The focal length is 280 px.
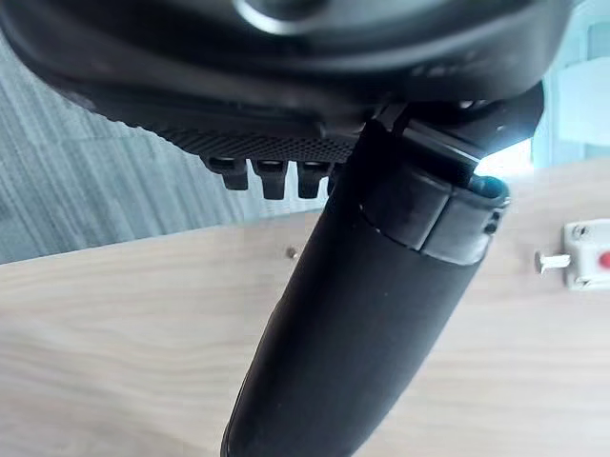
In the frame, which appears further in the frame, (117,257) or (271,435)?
(117,257)

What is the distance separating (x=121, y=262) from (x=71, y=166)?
0.60m

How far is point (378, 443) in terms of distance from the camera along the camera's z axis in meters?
0.19

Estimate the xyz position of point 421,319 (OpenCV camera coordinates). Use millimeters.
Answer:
(17, 13, 47)

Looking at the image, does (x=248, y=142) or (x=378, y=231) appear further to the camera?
(x=248, y=142)

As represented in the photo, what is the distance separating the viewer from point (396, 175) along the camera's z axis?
0.04 meters

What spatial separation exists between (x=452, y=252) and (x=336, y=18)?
0.04 metres

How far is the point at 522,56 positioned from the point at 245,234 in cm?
18.5

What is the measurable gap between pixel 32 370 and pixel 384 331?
0.45 metres

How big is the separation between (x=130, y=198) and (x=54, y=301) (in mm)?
586

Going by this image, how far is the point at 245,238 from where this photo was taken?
205mm

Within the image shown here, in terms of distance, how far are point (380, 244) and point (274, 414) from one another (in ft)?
0.13

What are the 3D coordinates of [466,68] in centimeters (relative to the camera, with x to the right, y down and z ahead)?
(2.1, -2.5, 4.0)

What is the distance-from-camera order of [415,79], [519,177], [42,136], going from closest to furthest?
[415,79], [519,177], [42,136]

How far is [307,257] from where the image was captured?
2.09 inches

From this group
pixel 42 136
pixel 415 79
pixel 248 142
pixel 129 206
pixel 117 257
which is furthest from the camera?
pixel 129 206

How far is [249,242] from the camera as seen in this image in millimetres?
204

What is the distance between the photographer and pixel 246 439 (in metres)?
0.06

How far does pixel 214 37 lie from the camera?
36mm

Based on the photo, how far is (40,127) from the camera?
608mm

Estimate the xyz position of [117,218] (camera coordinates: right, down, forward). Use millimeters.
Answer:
(-520, -66, 748)

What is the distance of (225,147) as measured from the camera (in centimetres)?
7.8

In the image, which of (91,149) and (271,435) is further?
(91,149)
